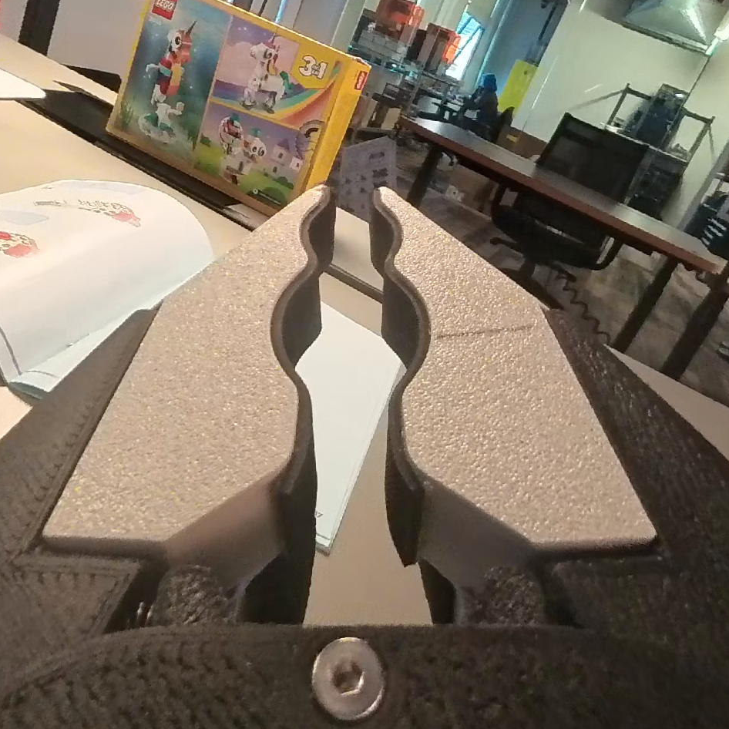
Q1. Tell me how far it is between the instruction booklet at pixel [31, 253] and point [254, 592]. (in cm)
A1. About 16.8 centimetres.

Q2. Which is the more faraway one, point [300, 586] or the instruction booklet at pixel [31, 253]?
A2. The instruction booklet at pixel [31, 253].

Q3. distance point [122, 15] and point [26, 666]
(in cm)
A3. About 393.6 centimetres.

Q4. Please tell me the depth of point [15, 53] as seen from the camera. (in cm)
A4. About 63.0 centimetres.

